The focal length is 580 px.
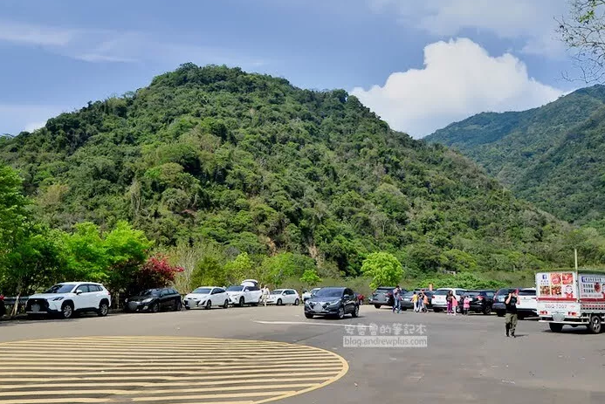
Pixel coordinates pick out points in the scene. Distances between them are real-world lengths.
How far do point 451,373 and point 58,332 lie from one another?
42.8 ft

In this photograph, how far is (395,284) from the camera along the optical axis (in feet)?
231

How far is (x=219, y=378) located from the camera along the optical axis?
9.88 m

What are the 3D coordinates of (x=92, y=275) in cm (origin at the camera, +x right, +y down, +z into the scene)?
(-1111, 387, 3051)

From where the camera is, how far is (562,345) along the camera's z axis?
53.2ft

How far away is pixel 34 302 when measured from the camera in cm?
2468

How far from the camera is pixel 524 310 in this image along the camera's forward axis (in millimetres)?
30285

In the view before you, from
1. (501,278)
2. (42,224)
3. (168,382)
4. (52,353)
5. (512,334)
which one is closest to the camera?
(168,382)

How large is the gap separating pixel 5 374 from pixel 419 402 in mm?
6899

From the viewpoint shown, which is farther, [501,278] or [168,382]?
[501,278]

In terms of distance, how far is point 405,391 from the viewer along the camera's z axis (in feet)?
29.4

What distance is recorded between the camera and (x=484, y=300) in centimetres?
3618

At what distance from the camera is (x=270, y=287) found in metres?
60.5

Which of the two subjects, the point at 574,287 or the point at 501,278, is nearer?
the point at 574,287

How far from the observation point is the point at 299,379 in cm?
988

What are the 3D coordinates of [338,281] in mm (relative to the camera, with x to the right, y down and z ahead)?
(4154, 9253, 67901)

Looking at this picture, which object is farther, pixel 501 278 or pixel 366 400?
pixel 501 278

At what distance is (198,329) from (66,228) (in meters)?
48.4

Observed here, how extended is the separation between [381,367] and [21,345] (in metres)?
9.10

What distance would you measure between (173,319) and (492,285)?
53488 millimetres

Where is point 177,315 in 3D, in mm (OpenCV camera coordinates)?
(-6209, 5642, 28858)

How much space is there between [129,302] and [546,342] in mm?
22265

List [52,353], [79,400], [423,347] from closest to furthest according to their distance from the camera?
[79,400], [52,353], [423,347]
